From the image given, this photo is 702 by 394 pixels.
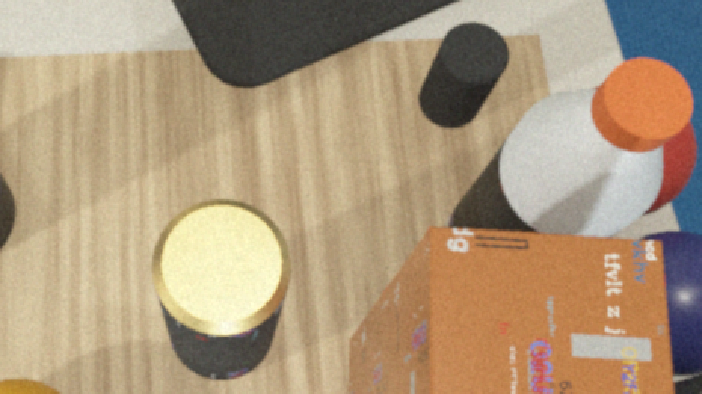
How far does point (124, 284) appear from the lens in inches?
19.18

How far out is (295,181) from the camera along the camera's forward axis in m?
0.517

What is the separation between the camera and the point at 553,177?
37.6 centimetres

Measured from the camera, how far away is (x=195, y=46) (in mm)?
531

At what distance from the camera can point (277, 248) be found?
1.198 ft

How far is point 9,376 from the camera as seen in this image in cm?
46.5
